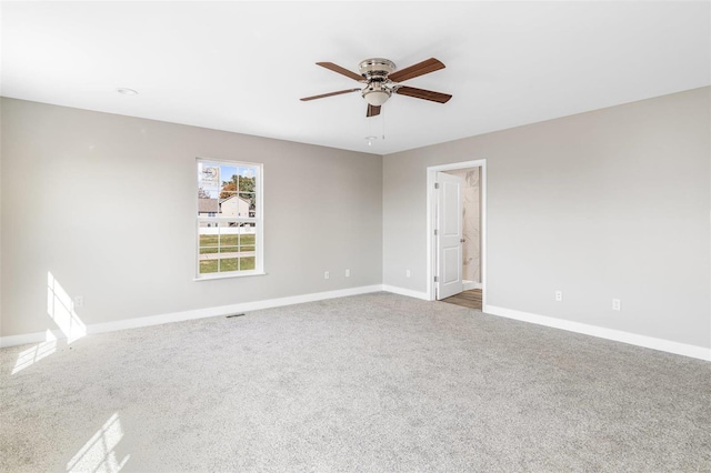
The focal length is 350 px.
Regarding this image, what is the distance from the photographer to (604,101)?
3508 millimetres

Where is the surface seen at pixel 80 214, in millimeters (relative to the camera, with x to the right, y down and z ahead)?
(-2974, -234, 3773)

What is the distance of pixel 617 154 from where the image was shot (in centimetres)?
363

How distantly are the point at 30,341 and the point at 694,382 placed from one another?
19.6 feet

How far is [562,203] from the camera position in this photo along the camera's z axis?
4.05 meters

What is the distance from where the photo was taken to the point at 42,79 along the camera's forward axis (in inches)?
119

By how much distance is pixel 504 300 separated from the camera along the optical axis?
15.1 feet

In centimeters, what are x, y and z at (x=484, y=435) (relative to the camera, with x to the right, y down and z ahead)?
(75, 115, 202)

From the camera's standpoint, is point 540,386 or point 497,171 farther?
point 497,171

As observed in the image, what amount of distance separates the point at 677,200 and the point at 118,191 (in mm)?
5772

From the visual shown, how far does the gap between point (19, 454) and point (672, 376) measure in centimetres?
440

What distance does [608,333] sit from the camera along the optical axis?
12.2 feet

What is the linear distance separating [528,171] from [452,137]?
1.16 m

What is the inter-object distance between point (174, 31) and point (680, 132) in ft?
14.2

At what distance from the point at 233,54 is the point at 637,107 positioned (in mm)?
3823

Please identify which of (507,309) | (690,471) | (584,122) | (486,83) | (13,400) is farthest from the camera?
(507,309)

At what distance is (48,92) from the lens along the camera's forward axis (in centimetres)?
331

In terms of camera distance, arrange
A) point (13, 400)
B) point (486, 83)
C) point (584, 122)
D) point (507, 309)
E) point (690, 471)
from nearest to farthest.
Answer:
point (690, 471)
point (13, 400)
point (486, 83)
point (584, 122)
point (507, 309)

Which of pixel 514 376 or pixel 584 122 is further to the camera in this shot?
pixel 584 122

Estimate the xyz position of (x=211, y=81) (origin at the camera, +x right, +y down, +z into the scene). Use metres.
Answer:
(-1.26, -1.36, 3.06)

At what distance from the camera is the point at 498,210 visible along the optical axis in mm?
4656

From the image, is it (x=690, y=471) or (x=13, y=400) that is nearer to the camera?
(x=690, y=471)

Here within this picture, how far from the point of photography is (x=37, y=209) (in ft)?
11.7
